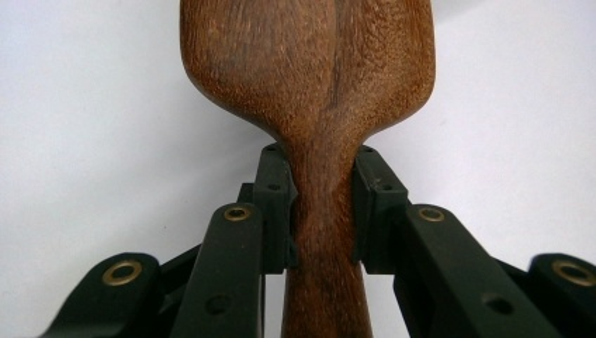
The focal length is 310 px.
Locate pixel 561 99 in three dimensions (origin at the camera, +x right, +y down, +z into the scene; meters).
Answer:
(0.189, -0.050, 0.217)

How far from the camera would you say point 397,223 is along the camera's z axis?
0.073 m

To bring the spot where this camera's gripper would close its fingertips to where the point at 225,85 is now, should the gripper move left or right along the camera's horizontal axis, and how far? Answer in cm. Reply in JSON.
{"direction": "left", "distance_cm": 3.1}

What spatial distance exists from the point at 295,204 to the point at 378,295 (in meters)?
0.090

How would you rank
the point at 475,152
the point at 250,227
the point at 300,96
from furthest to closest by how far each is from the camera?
the point at 475,152 → the point at 300,96 → the point at 250,227

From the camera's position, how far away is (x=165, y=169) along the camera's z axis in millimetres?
154

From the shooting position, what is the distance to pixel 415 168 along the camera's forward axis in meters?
0.178

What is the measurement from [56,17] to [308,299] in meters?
0.211

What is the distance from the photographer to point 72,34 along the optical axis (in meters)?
0.173

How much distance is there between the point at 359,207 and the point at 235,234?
35 mm

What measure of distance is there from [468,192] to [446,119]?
49 millimetres

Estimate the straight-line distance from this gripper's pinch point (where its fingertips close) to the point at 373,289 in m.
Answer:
0.074

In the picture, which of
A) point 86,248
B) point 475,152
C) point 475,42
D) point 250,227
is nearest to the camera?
point 250,227

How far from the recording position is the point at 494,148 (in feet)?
0.631

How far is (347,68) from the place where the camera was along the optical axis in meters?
0.089

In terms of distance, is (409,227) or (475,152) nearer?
(409,227)

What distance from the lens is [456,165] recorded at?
0.183 meters

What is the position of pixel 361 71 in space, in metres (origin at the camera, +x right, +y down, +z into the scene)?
(0.019, -0.029, 0.089)

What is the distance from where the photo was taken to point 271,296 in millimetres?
137

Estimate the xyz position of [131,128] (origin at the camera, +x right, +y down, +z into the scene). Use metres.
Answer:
(-0.087, -0.021, 0.159)

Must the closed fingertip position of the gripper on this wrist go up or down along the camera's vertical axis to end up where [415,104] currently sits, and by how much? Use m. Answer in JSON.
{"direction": "up", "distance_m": 0.022}

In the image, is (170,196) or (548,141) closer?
(170,196)

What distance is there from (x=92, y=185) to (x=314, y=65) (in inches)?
4.88

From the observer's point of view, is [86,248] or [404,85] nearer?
[404,85]

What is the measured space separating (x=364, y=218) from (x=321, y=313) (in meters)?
0.025

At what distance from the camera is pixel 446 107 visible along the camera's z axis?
19.8 cm

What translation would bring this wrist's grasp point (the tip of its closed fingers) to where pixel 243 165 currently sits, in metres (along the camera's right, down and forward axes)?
(-0.039, -0.004, 0.050)
